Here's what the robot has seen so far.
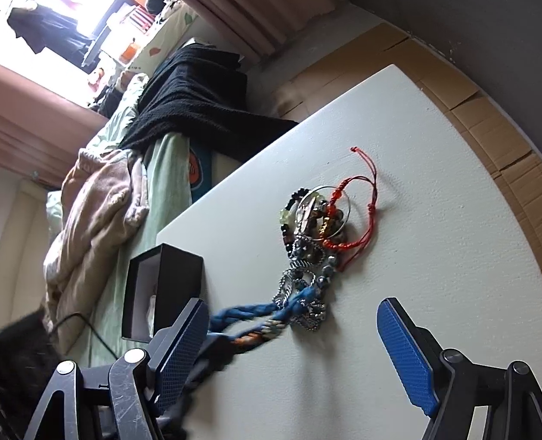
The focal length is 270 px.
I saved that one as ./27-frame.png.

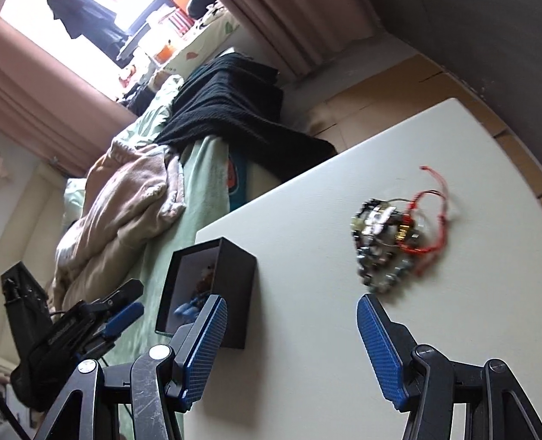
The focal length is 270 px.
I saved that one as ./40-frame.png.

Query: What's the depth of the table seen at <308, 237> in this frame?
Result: About 0.277 m
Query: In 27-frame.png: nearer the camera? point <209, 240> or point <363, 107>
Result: Point <363, 107>
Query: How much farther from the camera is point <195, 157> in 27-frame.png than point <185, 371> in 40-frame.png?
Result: 0.610 m
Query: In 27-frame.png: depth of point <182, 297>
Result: About 0.268 m
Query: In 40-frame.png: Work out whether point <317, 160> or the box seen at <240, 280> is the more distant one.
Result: Point <317, 160>
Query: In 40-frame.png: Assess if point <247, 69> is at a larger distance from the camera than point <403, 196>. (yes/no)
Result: Yes
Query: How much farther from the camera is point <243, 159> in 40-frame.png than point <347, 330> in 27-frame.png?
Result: 0.579 m
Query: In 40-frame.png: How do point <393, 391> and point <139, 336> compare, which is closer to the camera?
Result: Point <393, 391>
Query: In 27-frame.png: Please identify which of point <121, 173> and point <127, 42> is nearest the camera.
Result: Point <121, 173>
